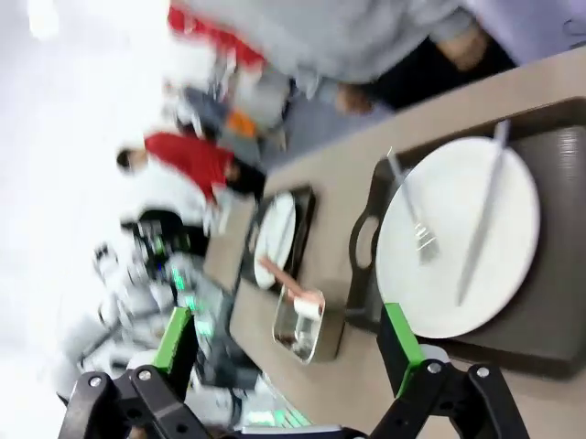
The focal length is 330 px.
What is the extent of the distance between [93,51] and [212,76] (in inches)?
79.36

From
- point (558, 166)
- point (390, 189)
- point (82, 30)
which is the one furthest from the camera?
point (82, 30)

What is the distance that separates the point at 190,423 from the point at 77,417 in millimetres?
35

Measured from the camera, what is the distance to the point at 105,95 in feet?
13.442

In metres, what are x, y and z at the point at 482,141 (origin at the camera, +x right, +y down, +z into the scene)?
(0.243, -0.109, 0.369)

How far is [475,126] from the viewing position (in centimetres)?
39.3

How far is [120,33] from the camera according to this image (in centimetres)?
392.8

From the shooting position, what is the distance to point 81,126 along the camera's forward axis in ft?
13.106

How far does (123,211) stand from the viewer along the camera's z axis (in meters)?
4.413

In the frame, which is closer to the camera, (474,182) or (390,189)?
(474,182)

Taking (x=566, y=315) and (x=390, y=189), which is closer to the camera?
(x=566, y=315)

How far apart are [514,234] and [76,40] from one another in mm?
5708

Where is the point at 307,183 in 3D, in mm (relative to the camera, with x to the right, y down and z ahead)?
(33, -105, 810)

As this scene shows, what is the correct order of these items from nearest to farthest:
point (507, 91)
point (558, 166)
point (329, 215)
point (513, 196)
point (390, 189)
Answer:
point (558, 166)
point (513, 196)
point (507, 91)
point (390, 189)
point (329, 215)

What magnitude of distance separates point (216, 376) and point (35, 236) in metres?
3.844

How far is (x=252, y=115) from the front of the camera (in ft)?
12.613

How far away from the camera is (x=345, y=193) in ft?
2.242

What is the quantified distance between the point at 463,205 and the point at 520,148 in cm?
10.8

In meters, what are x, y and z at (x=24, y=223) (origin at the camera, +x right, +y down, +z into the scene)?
(-3.966, -0.036, 3.727)

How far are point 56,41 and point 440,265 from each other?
5774mm

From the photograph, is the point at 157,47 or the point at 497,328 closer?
the point at 497,328

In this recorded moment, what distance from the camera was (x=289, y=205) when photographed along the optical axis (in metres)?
0.881

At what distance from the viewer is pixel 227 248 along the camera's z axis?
232.8 centimetres
